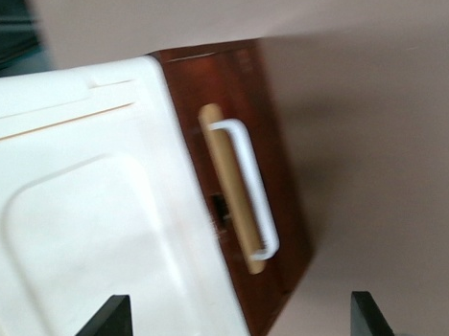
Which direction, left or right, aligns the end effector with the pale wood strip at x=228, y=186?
Confirmed: left.
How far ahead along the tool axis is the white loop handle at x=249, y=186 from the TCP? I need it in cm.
The white loop handle at x=249, y=186: 24.6 cm.
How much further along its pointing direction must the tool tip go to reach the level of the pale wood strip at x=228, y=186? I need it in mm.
I'd say 244 mm.
